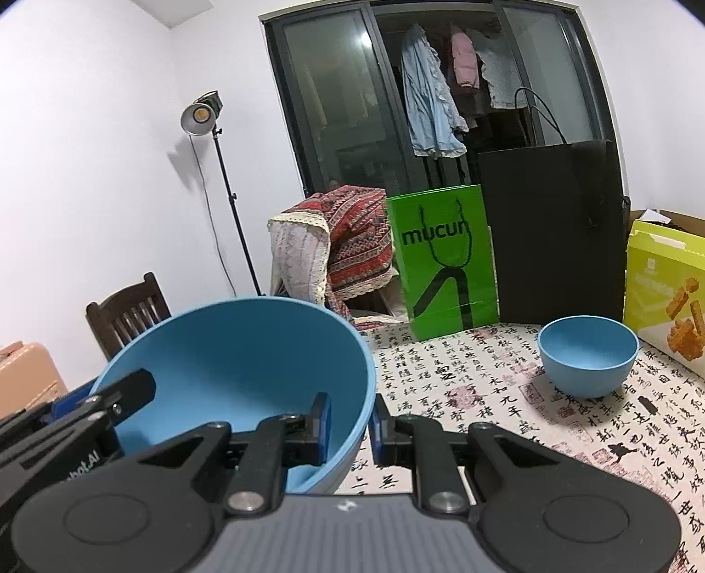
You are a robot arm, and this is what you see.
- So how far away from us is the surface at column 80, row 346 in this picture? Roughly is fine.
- I'd estimate 78 centimeters.
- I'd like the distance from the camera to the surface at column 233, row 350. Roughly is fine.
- I'd say 20 centimeters.
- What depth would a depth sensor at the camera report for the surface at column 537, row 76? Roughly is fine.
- Roughly 188 centimeters.
